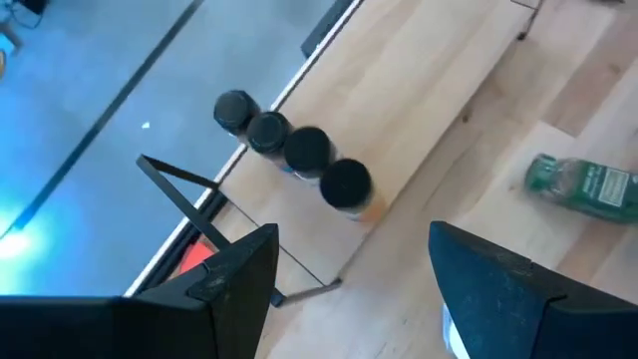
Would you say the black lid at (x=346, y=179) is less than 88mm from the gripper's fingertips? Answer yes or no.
no
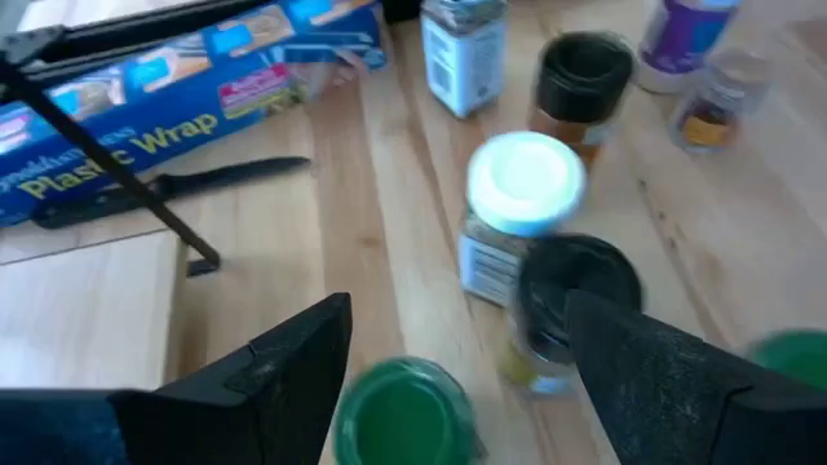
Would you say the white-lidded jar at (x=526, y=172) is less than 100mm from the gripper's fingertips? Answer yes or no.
yes
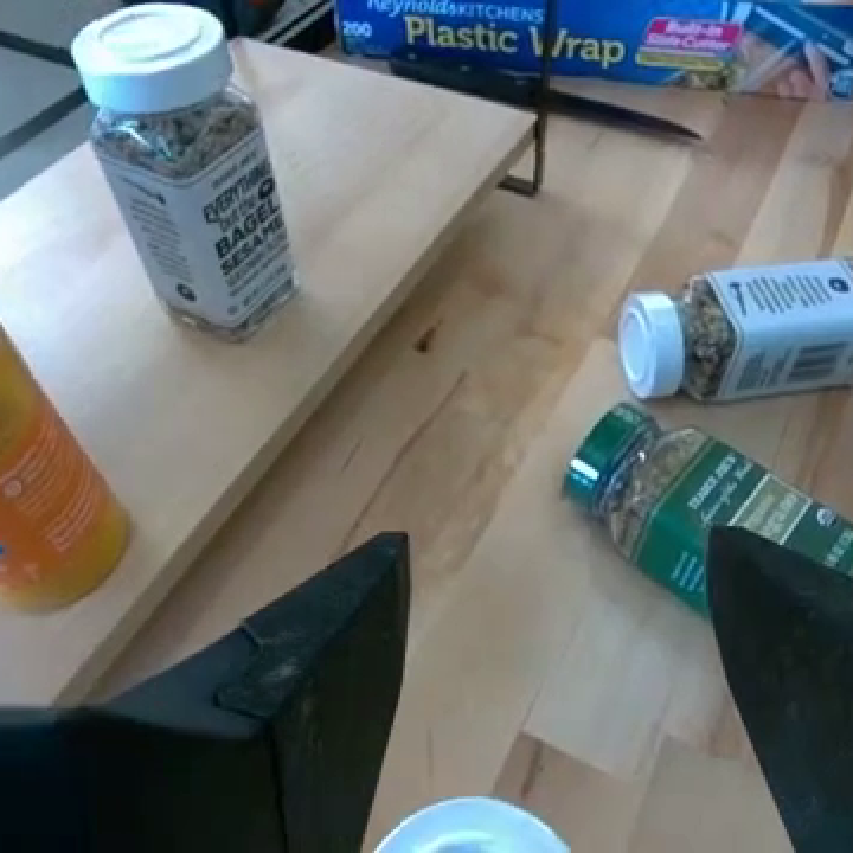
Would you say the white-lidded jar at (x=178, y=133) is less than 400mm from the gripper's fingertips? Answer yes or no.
yes
